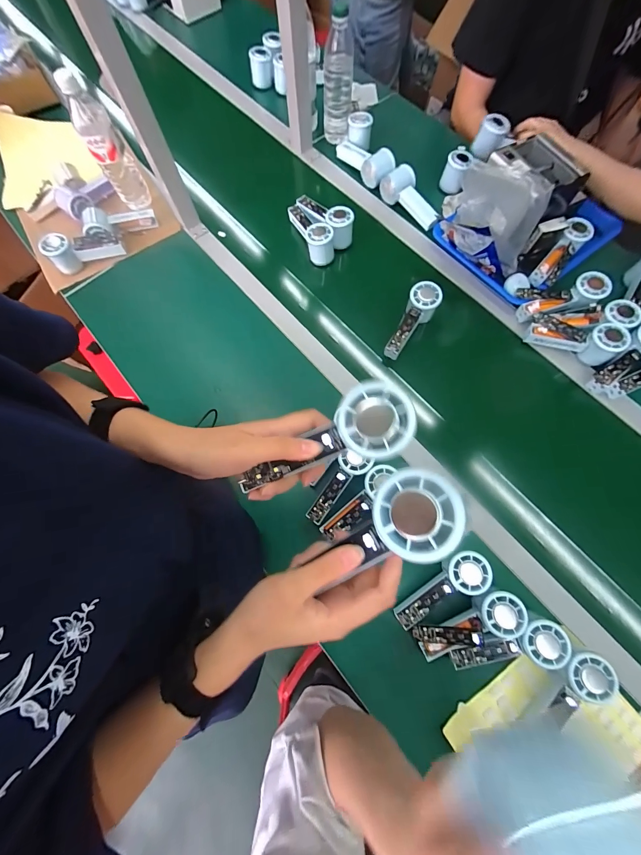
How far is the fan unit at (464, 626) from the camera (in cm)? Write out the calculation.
Edge pixels: (409, 632), (528, 619)
True size ≈ 17.1 cm
Apparent size = √((528 - 409)² + (632 - 619)²) = 120 px
Focal length ≈ 320 px
Depth = focal length × true size / apparent size = 320 × 17.1 / 120 = 45.6 cm
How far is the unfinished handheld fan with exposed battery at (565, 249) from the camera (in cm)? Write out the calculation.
Edge pixels: (589, 221), (530, 285)
True size ≈ 16.9 cm
Apparent size = √((589 - 530)² + (285 - 221)²) = 87 px
Depth = focal length × true size / apparent size = 320 × 16.9 / 87 = 62.2 cm
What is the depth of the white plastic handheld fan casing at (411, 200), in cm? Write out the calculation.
Edge pixels: (391, 170), (427, 231)
True size ≈ 15.8 cm
Apparent size = √((427 - 391)² + (231 - 170)²) = 71 px
Depth = focal length × true size / apparent size = 320 × 15.8 / 71 = 71.2 cm
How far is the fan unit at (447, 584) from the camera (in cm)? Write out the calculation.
Edge pixels: (393, 611), (489, 564)
True size ≈ 15.8 cm
Apparent size = √((489 - 393)² + (611 - 564)²) = 107 px
Depth = focal length × true size / apparent size = 320 × 15.8 / 107 = 47.3 cm
